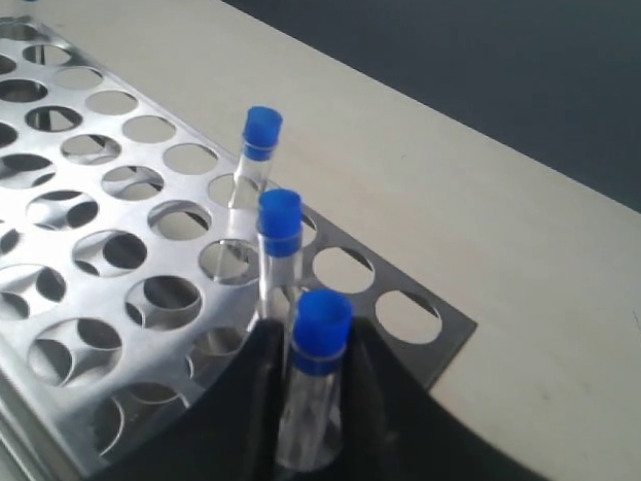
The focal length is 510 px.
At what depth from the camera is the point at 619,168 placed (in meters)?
0.43

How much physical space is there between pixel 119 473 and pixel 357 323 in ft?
0.21

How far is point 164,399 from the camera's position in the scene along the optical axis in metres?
0.13

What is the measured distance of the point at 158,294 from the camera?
0.15 meters

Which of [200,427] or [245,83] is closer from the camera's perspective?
[200,427]

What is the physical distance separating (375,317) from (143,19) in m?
0.47

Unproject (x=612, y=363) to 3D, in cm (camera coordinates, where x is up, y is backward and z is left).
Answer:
(-6.7, -28.4, -16.0)

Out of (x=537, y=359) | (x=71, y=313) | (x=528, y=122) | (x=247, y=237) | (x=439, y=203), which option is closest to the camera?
(x=71, y=313)

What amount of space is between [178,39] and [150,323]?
41.3cm

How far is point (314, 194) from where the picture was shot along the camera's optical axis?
344 millimetres

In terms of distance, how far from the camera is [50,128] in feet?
0.68

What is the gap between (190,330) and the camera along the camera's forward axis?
0.471 feet

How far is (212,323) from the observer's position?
14.6 centimetres

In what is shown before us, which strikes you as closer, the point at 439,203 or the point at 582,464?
the point at 582,464

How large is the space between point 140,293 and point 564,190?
0.37 metres

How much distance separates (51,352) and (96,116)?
0.11 meters

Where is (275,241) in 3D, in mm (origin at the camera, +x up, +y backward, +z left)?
(0, -133, 12)

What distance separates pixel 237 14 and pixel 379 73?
0.575 feet

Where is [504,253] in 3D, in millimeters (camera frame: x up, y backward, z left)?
(-9, -337, -121)

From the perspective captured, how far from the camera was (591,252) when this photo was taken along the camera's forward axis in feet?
1.17

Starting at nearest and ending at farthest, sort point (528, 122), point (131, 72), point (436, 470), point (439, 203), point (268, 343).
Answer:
1. point (436, 470)
2. point (268, 343)
3. point (439, 203)
4. point (131, 72)
5. point (528, 122)

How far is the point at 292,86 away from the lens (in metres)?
0.46

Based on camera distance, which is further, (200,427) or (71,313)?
(71,313)
